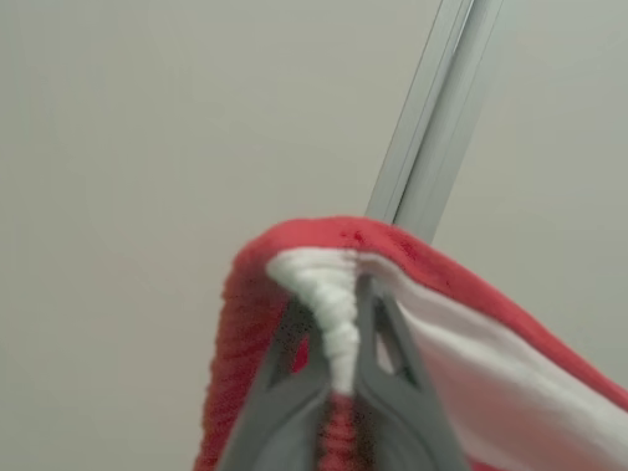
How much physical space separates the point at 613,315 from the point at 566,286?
2.42 inches

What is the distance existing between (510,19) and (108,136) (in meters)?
0.313

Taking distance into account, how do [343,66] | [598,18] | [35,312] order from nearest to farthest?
[35,312], [343,66], [598,18]

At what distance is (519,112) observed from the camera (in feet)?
1.578

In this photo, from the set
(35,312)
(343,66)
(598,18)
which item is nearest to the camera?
(35,312)

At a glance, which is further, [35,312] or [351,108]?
[351,108]

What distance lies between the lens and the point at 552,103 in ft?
1.596

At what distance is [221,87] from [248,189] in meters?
0.070

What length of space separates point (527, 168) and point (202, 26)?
27.3 cm

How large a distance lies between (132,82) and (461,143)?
0.245m

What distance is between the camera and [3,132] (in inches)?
15.13

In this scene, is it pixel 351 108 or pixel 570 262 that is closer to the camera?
pixel 351 108

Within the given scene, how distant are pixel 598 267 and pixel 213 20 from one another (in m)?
0.371

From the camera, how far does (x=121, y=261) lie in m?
0.409

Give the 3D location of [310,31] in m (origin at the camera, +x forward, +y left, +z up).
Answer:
(0.427, 0.002, 0.142)

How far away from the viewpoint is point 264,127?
1.400ft

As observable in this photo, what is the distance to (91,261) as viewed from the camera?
1.324 ft

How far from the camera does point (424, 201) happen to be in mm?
473

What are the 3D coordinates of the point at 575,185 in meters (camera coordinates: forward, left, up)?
(0.499, -0.220, 0.042)

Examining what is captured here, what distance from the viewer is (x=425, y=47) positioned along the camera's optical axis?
458 mm

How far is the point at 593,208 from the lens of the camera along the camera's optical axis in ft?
1.661

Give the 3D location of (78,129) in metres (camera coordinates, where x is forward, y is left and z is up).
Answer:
(0.395, 0.148, 0.067)
